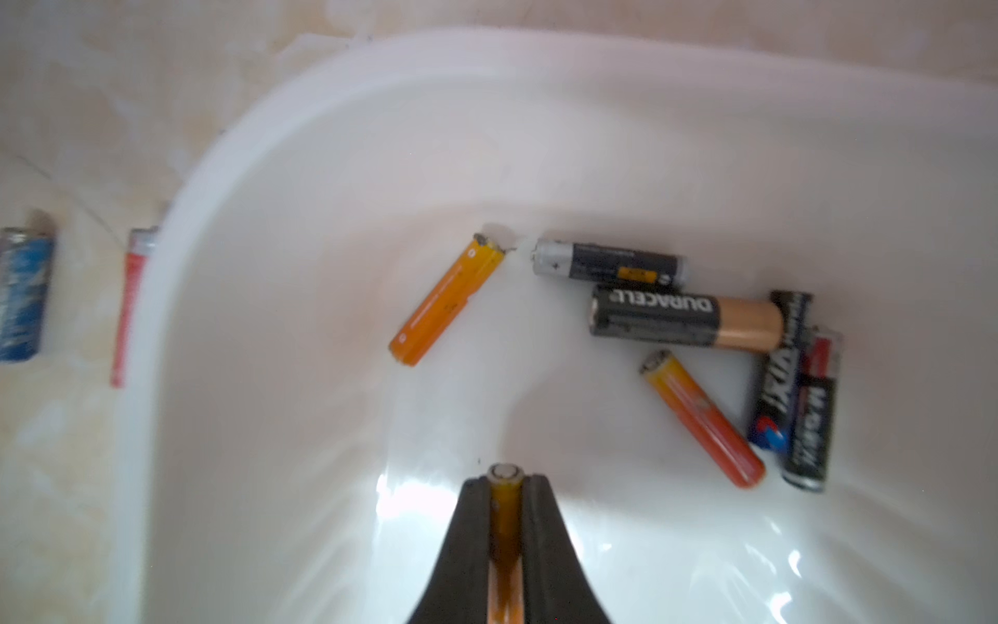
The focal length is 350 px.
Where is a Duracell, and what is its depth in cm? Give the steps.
Pixel: (635, 315)
Edge pixels: (591, 309), (782, 328)
Size in the image = √((782 - 591)² + (328 - 309)²) = 192 px
Real size ≈ 5.1 cm
Depth = focal length × real size / size in the image = 350 × 5.1 / 192 = 9.3 cm
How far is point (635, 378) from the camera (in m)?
0.11
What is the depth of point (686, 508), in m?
0.11
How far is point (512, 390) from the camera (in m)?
0.11
